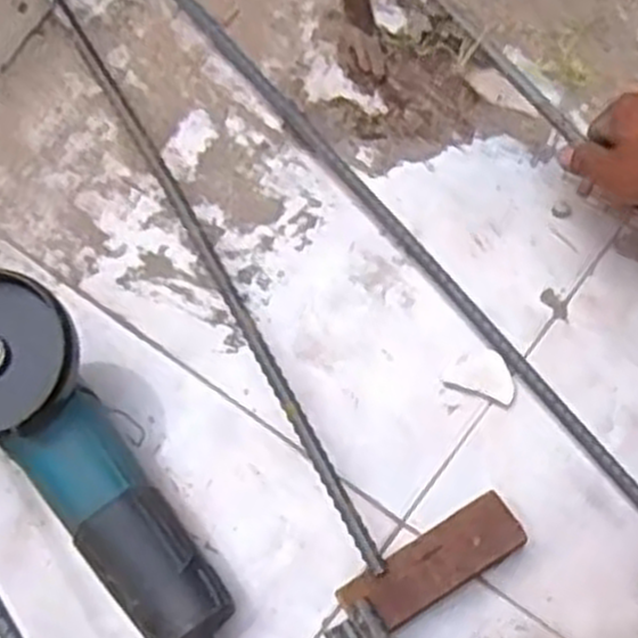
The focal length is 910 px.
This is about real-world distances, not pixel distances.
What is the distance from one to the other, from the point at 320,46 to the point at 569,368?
0.336 m

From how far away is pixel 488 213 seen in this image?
0.708 metres

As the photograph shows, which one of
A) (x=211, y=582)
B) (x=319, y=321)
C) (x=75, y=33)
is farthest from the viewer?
(x=75, y=33)

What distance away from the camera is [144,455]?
0.677 metres

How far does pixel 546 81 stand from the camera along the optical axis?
73.5 centimetres

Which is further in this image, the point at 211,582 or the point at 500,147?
the point at 500,147

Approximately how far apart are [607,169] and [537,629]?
0.310 m

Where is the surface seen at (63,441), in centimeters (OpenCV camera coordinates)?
(-16.3, 8.2, 61.6)

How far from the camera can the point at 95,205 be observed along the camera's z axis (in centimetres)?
76.3

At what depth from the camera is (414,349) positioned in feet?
2.210

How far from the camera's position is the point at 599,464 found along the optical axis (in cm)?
61.6

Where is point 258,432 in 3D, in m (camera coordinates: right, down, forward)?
(-0.043, 0.084, 0.673)

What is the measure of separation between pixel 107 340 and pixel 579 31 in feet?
1.443

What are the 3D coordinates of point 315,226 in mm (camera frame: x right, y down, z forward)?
(0, -69, 729)

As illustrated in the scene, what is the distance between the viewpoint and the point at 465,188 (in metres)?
0.721

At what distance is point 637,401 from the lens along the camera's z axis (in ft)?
2.078

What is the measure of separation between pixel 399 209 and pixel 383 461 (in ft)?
0.655

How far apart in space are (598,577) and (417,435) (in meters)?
0.164

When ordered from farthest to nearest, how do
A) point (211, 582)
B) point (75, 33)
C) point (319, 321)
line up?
point (75, 33) > point (319, 321) > point (211, 582)

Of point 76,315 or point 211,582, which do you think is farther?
point 76,315

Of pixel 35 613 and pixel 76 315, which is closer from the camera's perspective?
pixel 35 613

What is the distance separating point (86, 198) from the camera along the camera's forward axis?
2.517 feet

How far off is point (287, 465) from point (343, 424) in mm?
50
